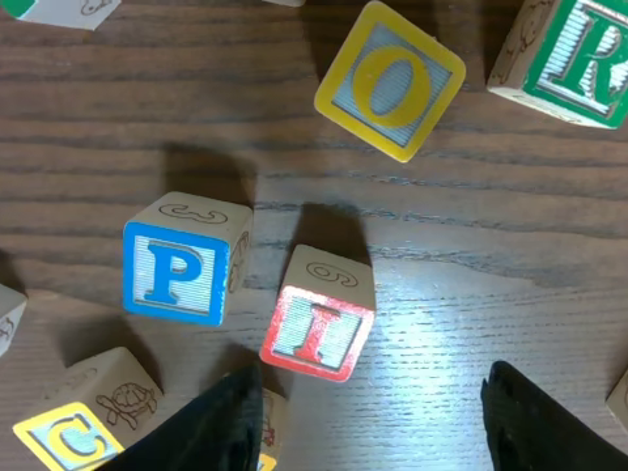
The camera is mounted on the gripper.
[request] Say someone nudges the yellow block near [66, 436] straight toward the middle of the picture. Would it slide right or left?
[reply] Right
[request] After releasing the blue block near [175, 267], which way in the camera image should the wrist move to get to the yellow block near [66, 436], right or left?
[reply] Left
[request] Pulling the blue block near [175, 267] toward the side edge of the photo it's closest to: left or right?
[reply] Left
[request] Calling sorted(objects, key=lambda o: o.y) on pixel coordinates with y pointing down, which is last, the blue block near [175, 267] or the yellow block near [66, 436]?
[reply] The yellow block
